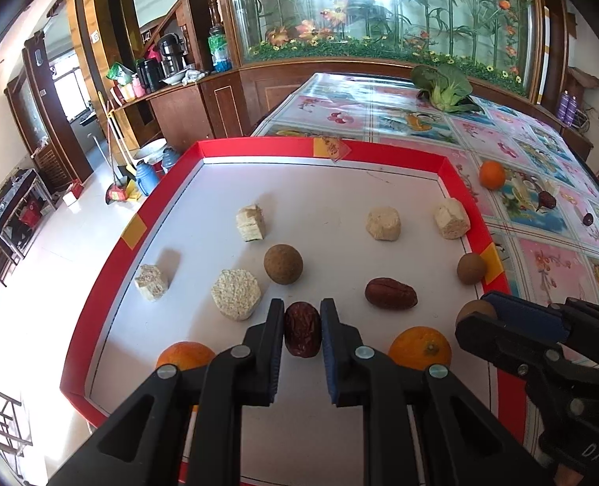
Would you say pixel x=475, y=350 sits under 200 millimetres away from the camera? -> yes
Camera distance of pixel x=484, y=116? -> about 358 millimetres
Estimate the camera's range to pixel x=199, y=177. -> about 224 millimetres
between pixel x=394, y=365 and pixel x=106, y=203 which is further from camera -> pixel x=106, y=203
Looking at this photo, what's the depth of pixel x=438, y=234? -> about 165 millimetres
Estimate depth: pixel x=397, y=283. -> about 124 millimetres
